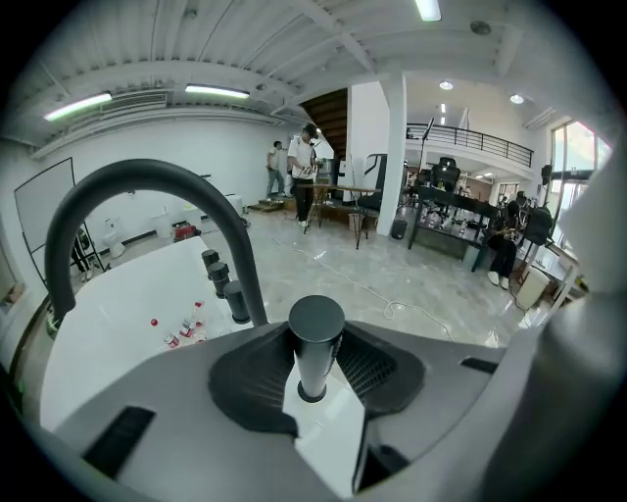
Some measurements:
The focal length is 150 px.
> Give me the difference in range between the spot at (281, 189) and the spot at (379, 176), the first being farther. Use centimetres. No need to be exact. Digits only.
185
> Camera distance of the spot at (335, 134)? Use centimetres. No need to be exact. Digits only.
354
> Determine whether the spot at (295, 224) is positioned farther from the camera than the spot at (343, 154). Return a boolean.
false
